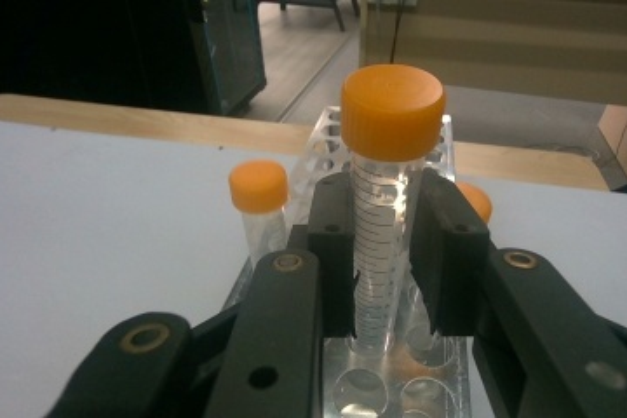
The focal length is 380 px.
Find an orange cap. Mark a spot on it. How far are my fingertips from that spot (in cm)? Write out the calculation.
Where the fingertips would meet: pixel (384, 230), depth ≈ 11.2 cm
Orange cap: pixel (392, 96), depth ≈ 6.2 cm
Ahead = object depth - fingertip depth = 6.2 - 11.2 = -5.0 cm
Right of the fingertips ≈ -0.3 cm
Down from the fingertips ≈ -2.5 cm
Total distance = √(ahead² + right² + down²) = √((-5.0)² + (-0.3)² + (-2.5)²) = 5.6 cm
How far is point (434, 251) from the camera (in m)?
0.080
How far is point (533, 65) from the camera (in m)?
1.279
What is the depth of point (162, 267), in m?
0.269
